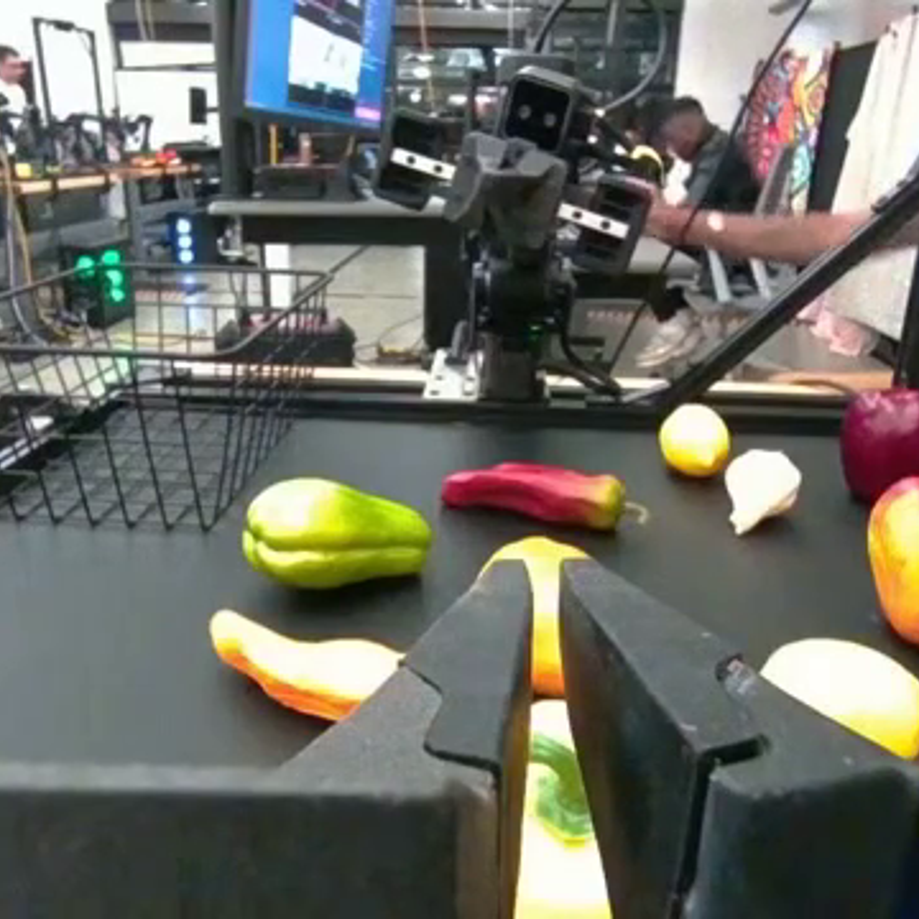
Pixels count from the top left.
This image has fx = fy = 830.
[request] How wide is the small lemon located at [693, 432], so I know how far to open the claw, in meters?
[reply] approx. 0.051 meters
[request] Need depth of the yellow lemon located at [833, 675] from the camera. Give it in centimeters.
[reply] approx. 32.3 centimeters
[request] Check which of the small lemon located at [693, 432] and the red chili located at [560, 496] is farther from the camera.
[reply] the small lemon
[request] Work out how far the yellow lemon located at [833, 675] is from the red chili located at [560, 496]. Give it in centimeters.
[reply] approx. 24.1 centimeters
